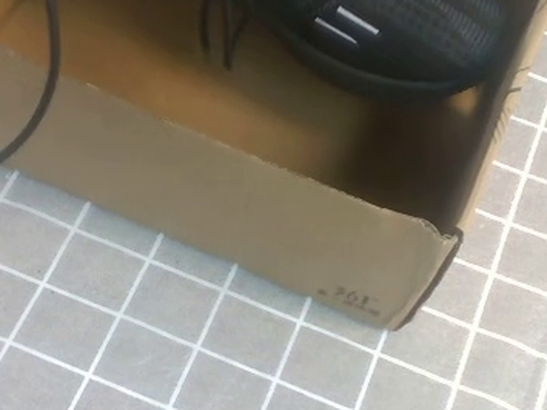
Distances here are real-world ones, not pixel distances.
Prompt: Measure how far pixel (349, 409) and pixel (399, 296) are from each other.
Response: 7.3 centimetres

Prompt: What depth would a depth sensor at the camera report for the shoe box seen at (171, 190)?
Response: 49.5 centimetres

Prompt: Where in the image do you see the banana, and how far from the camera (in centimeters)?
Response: not in the image

